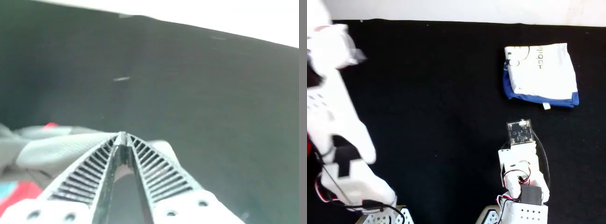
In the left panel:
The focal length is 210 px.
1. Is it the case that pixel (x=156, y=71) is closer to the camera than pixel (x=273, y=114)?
nope
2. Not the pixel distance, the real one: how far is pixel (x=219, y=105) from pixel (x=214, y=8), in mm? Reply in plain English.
approx 222 mm
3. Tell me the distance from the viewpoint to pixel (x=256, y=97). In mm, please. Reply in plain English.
Roughly 386 mm.
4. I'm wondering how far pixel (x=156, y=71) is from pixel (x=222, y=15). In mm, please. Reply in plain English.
Straight line: 191 mm.
